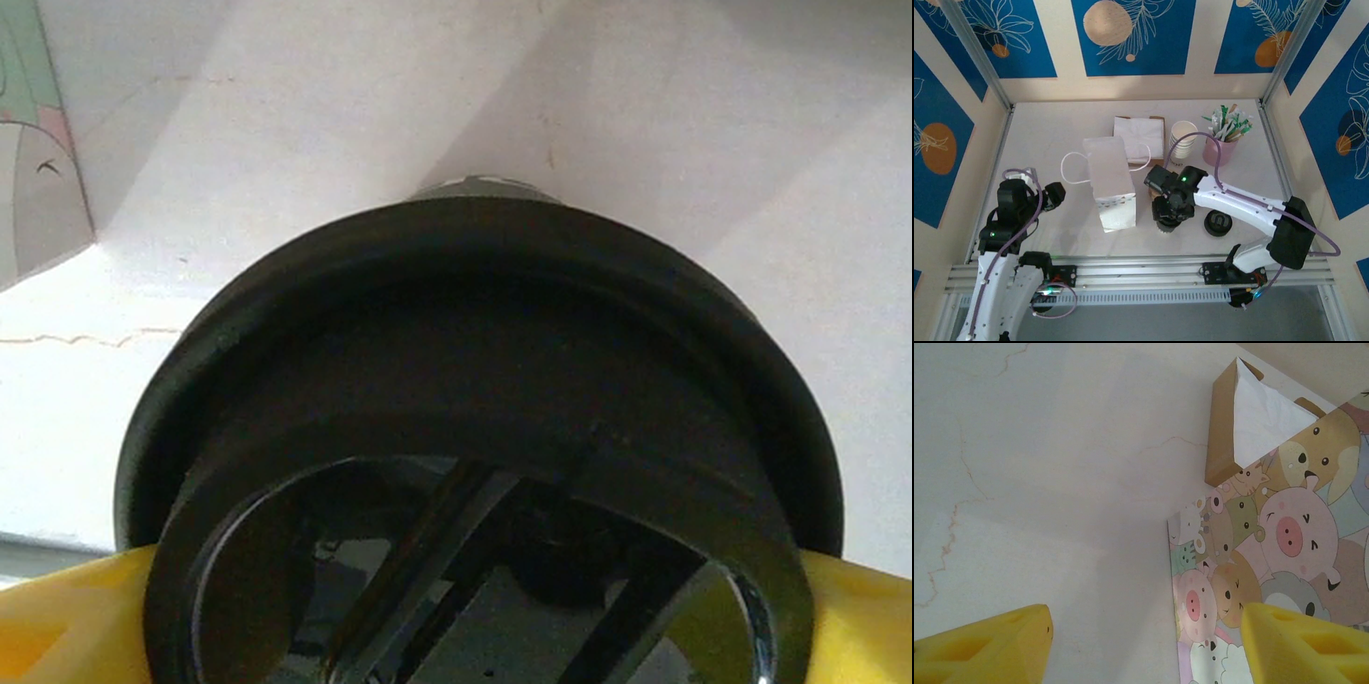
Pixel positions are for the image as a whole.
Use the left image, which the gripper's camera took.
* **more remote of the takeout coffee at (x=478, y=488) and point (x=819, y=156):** point (x=819, y=156)
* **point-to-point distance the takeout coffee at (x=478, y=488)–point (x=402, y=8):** 5.0in
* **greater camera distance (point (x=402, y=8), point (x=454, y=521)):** point (x=402, y=8)
